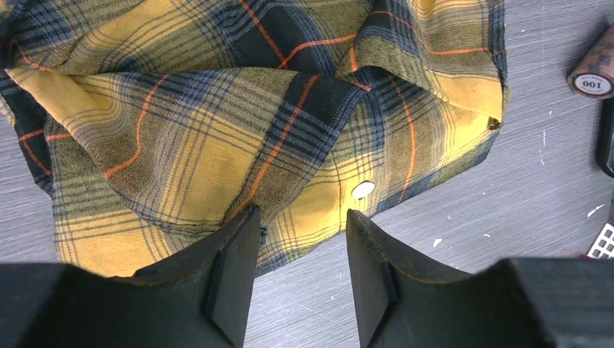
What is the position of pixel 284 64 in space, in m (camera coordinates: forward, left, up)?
(0.147, 0.010, 0.052)

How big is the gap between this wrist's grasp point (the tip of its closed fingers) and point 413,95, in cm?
7.8

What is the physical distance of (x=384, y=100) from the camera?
143mm

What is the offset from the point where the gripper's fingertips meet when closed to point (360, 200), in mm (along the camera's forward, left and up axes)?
(6, -29, 6)

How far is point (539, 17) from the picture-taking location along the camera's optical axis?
27.0 centimetres

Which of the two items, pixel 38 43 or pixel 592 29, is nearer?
pixel 38 43

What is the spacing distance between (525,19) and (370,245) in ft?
0.94

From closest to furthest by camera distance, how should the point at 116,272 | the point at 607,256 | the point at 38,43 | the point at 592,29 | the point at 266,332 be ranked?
the point at 38,43, the point at 116,272, the point at 266,332, the point at 592,29, the point at 607,256

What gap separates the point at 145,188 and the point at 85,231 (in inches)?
1.65

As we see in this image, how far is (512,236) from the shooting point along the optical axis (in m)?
0.34

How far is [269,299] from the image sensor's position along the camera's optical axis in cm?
26.4

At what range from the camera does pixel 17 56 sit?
0.14 m

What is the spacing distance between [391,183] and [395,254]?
79 millimetres

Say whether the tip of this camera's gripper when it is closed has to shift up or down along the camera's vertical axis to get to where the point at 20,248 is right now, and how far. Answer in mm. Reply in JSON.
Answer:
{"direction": "down", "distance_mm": 27}

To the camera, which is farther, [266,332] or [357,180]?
[266,332]

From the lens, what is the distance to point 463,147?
0.18 m

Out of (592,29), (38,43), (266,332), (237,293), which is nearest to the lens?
(237,293)

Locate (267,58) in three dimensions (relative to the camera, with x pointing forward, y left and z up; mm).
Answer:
(149, 19, 56)

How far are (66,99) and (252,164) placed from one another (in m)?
0.09

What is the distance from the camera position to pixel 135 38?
0.475 feet

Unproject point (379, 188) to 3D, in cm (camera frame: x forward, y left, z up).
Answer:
(15.9, -3.7, -0.6)

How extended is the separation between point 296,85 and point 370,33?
0.04 metres

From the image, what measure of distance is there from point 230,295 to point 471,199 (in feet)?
0.93

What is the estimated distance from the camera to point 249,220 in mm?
124

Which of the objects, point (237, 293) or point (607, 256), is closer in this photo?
point (237, 293)

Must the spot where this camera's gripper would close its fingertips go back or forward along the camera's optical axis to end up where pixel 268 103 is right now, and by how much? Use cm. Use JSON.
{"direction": "back", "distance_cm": 2.3}

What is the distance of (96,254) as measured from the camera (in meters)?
0.15
